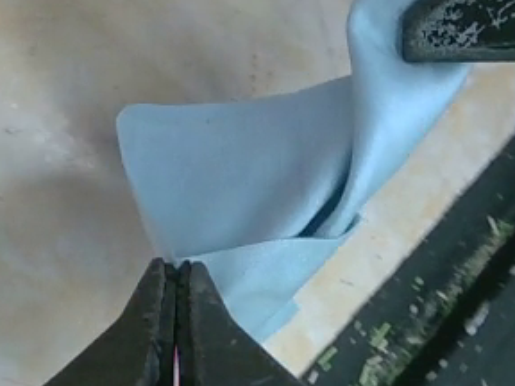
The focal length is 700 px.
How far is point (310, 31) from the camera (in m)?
0.281
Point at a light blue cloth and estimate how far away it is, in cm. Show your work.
Pixel: (251, 188)
Endpoints: (158, 248), (435, 64)
Apparent size = √((435 − 158)² + (248 − 64)²) = 333 px
Real size ≈ 8.0 cm
Depth = focal length × real size ÷ apparent size = 700 × 8.0 ÷ 333 = 16.8 cm
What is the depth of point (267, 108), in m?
0.183
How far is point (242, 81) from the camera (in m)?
0.265
